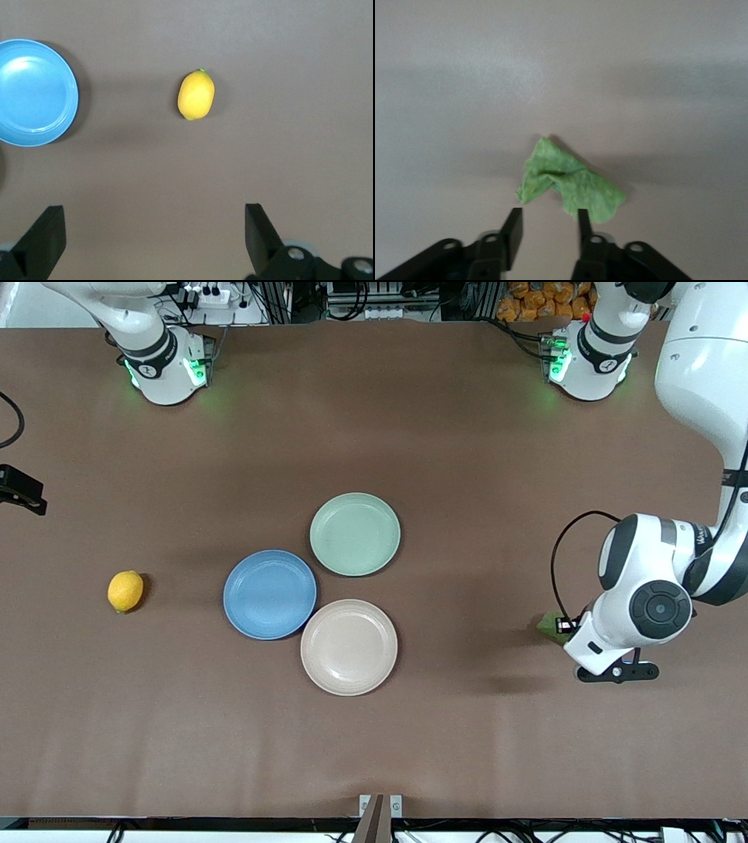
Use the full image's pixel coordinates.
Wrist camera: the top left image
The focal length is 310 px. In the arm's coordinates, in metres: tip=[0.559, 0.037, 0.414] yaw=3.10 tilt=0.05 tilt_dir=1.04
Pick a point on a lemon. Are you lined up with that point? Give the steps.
Lemon: pixel (196, 93)
Where the gripper would land: (173, 93)
Error right in the image ~ 0.039 m
Error up in the image ~ 0.010 m
Image right, in the arm's axes = (cos(yaw), sin(yaw)) = (cos(3.10), sin(3.10)) = (-0.999, 0.042)
Image up, in the arm's axes = (-sin(yaw), cos(yaw)) = (-0.042, -0.999)
Move = error right * image right + error up * image up = 0.039 * (-0.999, 0.042) + 0.010 * (-0.042, -0.999) = (-0.039, -0.008) m
Target = tip + move = (0.559, 0.037) + (-0.039, -0.008) = (0.520, 0.029) m
Length of the move = sqrt((-0.039)**2 + (-0.008)**2) = 0.040 m
Lined up (within 0.02 m)? 0.040 >= 0.02, so no
